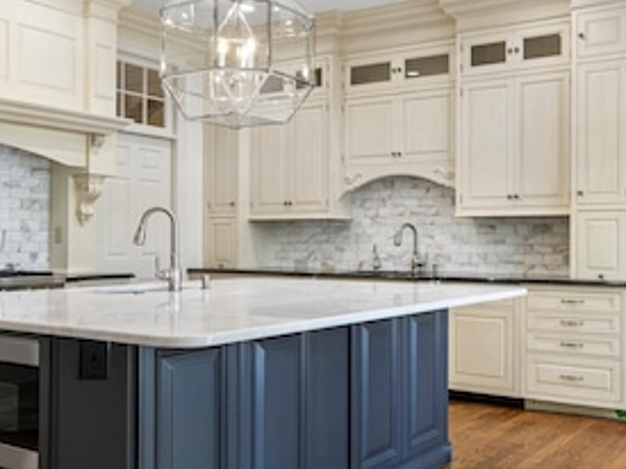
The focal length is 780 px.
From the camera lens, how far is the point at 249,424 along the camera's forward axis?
2536 millimetres

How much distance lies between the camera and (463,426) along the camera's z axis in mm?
4565

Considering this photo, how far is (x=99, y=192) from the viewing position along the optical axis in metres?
5.45

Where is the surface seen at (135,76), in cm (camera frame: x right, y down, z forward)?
(-139, -126, 626)

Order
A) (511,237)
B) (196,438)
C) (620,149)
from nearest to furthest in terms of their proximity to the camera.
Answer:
1. (196,438)
2. (620,149)
3. (511,237)

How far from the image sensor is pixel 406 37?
5.90 metres

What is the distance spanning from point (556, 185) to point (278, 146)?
94.1 inches

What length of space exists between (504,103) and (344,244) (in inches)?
76.0

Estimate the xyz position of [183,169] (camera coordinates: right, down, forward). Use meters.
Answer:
(-1.07, -0.55, 6.59)

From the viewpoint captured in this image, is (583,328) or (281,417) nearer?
(281,417)

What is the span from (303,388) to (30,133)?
9.97ft

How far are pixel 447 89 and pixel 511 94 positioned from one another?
59 cm

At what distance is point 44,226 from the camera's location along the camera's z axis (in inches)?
217

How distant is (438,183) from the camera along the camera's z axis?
19.2 feet

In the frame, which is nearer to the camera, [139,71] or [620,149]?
[620,149]

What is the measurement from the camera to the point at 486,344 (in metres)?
5.20

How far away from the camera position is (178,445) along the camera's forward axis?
2285 millimetres

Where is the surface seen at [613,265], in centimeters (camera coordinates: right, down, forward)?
(189, 19, 475)

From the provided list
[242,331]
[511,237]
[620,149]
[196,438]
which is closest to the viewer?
[242,331]

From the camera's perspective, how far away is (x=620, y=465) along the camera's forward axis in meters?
3.72

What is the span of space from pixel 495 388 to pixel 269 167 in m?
2.64

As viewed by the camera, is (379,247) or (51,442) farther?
(379,247)

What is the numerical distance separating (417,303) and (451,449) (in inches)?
57.6
